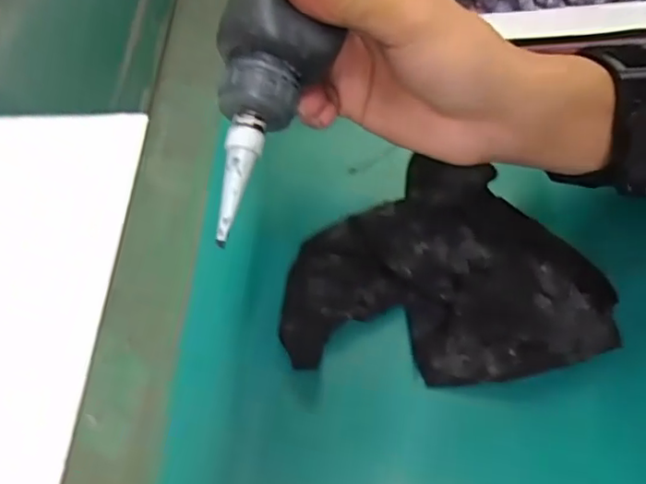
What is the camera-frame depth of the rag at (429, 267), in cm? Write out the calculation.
Opposite edges: (283, 295), (617, 295)
Actual size across the line of sight ≈ 17.1 cm
Size in the image = 617 - 283 = 334 px
Focal length ≈ 600 px
Depth = focal length * actual size / size in the image = 600 * 17.1 / 334 = 30.7 cm
